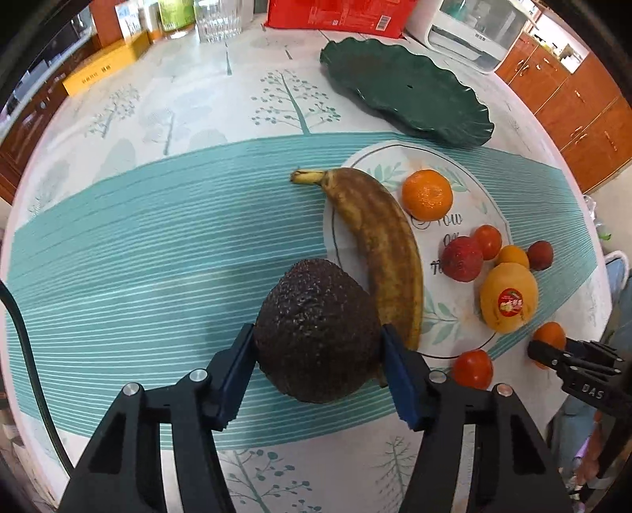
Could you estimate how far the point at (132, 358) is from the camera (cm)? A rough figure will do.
Approximately 12 cm.
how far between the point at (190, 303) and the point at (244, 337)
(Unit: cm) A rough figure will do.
Somewhere around 7 cm.
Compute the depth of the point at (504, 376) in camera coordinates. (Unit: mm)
It's roughly 153 mm from the lens.
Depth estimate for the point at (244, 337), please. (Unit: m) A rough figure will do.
I'd say 0.10 m.
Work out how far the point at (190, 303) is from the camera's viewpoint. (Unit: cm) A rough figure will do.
Roughly 14 cm.
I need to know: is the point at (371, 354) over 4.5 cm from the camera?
yes
